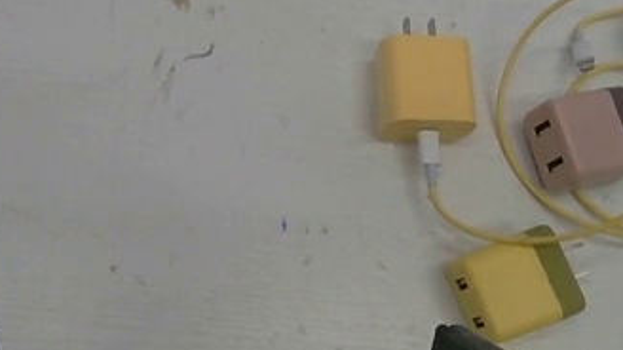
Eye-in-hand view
If a left-to-right scan line sweeps across the photo, does it pass the gripper after or before the brown-pink charger located at <591, 137>? Answer in JSON. -> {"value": "before"}
After rotating the image 180 degrees, would the yellow charger located at <517, 284> be shown lower than the orange charger located at <426, 90>? Answer in JSON. -> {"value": "no"}
If a tool sweeps the orange charger located at <426, 90> leftward in the camera image, does the orange charger located at <426, 90> get closer to the brown-pink charger located at <591, 137>? Answer in JSON. -> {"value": "no"}
Which side, left or right, should the arm veer to avoid clipping the yellow charger located at <517, 284>? Answer in JSON. -> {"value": "left"}
